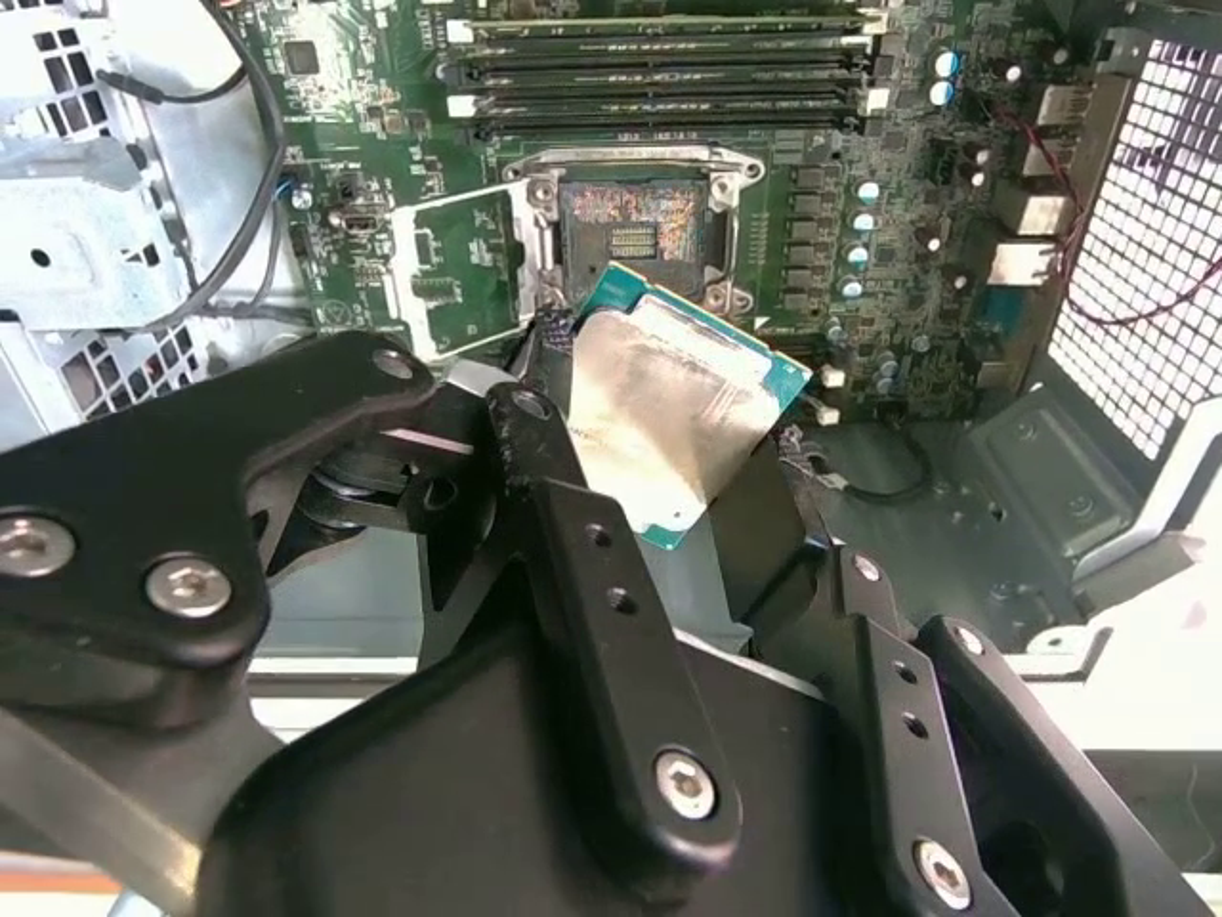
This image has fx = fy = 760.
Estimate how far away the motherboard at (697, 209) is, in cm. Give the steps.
Actual span: about 30.0 cm
Edge pixels: (291, 209), (1068, 209)
Span in pixels = 1068 - 291 = 777 px
Depth = focal length * actual span / span in pixels = 760 * 30.0 / 777 = 29.3 cm
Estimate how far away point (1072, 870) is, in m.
0.082
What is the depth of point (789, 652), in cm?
11.0
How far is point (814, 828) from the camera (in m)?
0.072
